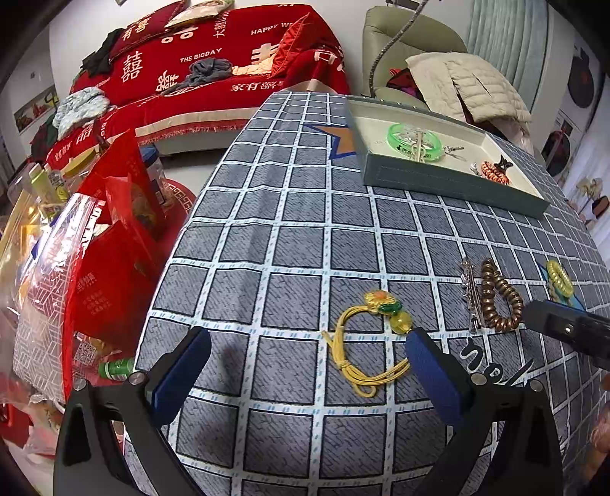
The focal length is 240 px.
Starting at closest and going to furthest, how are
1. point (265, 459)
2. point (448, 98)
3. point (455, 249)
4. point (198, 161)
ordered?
1. point (265, 459)
2. point (455, 249)
3. point (448, 98)
4. point (198, 161)

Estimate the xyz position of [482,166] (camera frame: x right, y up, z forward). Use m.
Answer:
(0.255, 0.138, 0.253)

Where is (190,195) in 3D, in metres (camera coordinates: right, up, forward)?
(-0.287, 0.160, 0.506)

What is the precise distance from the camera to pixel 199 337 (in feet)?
0.312

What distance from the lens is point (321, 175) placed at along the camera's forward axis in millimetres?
217

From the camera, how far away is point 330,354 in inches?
4.83

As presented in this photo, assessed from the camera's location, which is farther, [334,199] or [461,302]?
[334,199]

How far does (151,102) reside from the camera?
32.72 inches

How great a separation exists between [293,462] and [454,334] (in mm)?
124

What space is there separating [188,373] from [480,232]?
0.253 metres

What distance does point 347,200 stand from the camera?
197 millimetres

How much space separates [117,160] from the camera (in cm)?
27.8

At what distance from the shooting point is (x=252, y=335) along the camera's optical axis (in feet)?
0.420

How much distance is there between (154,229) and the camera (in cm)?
40.1

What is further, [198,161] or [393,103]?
[198,161]

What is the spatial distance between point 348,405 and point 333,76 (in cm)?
100.8

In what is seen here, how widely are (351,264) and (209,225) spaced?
0.373 feet
